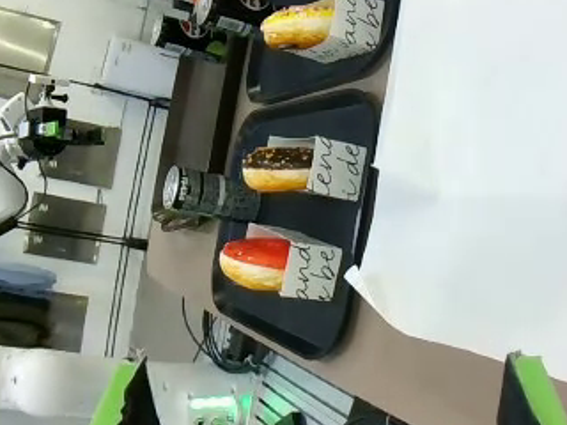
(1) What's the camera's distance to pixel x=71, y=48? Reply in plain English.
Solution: Pixel x=71, y=48 lies at roughly 405.4 cm from the camera.
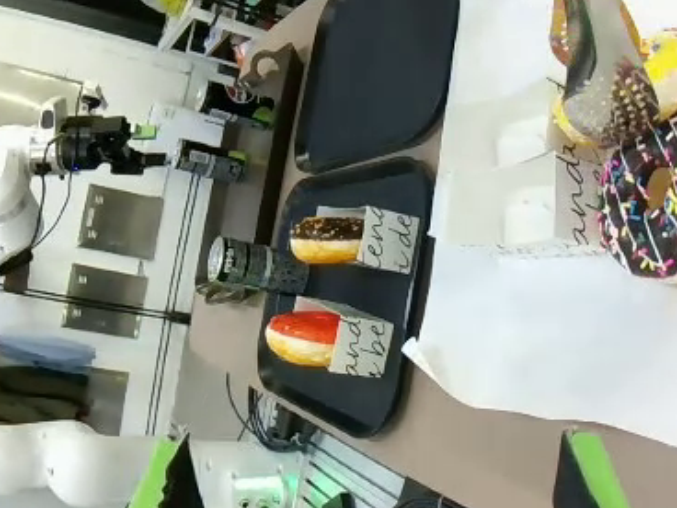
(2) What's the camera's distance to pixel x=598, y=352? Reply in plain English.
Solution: Pixel x=598, y=352 lies at roughly 35.4 cm from the camera.
